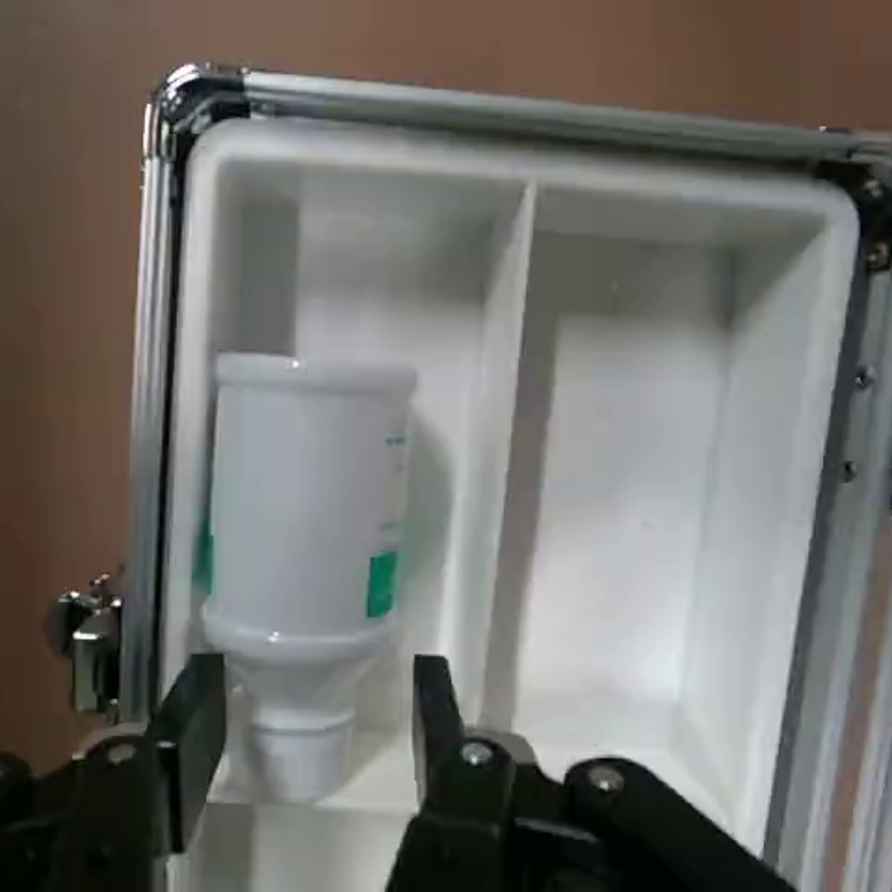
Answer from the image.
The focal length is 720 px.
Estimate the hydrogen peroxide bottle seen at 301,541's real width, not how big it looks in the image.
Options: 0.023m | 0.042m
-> 0.042m
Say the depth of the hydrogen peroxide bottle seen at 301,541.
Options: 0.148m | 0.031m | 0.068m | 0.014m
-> 0.148m
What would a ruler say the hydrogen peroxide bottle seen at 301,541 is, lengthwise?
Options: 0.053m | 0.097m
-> 0.097m
